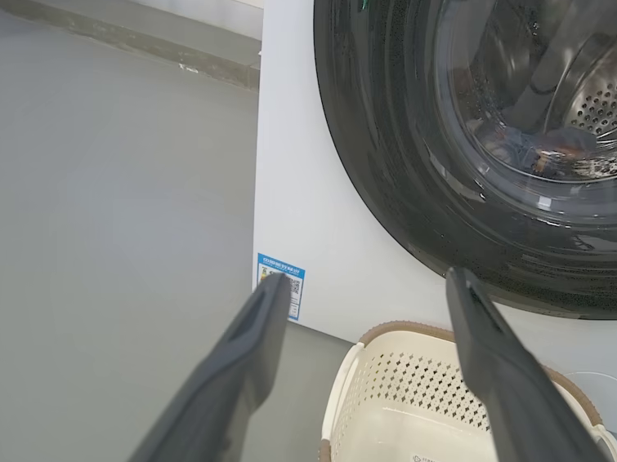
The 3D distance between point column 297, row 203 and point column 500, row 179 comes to 0.203 meters.
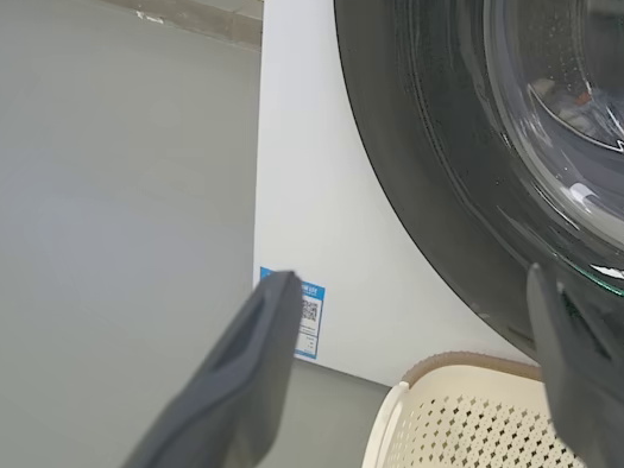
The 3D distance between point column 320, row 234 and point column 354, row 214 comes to 0.039 meters.
